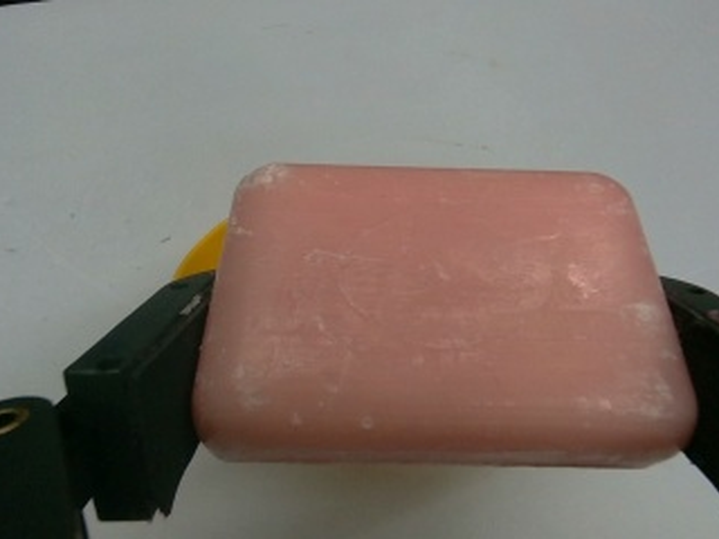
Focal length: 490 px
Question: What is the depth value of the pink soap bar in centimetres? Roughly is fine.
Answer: 7 cm.

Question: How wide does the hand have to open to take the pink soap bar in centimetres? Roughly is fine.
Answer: 5 cm.

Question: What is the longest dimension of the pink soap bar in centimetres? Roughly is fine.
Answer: 7 cm.

